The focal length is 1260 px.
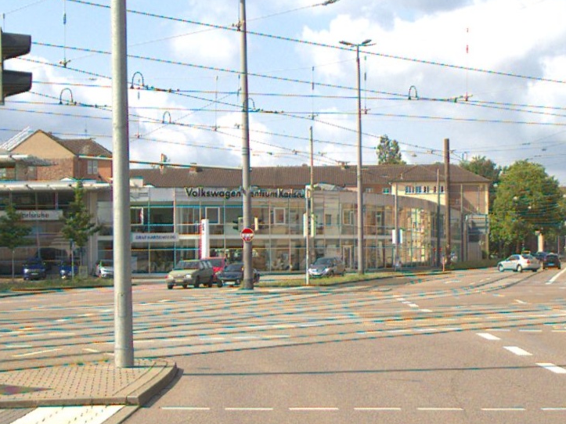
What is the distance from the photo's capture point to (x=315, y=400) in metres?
14.3

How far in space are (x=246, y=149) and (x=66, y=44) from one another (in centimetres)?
3144

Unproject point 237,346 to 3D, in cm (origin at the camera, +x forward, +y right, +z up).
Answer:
(2197, -79, -225)

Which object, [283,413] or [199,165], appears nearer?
[283,413]

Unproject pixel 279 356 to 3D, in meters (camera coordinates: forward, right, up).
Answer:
(20.01, -0.06, -2.19)

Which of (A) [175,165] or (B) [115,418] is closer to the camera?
(B) [115,418]

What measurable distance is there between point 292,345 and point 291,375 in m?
4.97

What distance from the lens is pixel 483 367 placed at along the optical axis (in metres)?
18.8

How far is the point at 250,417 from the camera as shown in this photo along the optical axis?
41.4 feet

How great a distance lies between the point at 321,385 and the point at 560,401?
3.11 metres

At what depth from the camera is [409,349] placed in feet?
70.8

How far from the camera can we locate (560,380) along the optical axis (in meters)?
16.9

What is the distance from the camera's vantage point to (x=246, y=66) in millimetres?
58566

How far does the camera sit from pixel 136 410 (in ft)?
42.4

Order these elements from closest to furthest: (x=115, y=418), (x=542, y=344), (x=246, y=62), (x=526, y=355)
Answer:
1. (x=115, y=418)
2. (x=526, y=355)
3. (x=542, y=344)
4. (x=246, y=62)

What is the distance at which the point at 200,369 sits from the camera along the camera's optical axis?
17.9m

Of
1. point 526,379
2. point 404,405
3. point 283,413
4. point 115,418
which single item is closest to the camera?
point 115,418

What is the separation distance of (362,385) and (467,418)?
3401mm

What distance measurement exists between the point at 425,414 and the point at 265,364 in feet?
19.3

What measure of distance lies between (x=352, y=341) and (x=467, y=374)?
19.0 ft

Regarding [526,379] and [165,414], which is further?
[526,379]

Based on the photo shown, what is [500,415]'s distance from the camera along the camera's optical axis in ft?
42.6

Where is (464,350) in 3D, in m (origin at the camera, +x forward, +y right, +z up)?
(21.50, 3.10, -2.25)
